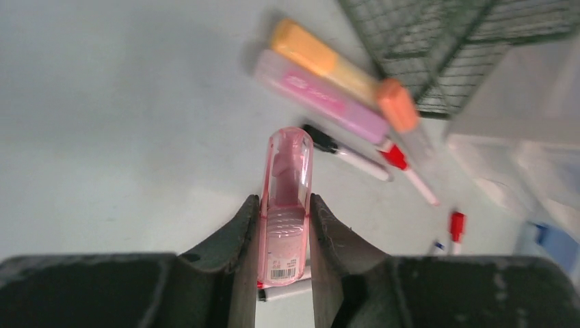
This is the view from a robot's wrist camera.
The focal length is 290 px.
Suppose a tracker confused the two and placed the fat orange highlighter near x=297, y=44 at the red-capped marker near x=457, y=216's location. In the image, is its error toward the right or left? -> right
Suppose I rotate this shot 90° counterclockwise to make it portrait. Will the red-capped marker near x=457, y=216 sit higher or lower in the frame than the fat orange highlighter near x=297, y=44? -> higher
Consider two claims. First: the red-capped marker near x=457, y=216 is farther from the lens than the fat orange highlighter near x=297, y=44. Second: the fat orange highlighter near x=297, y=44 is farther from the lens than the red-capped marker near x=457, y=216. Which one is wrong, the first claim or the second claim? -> the second claim
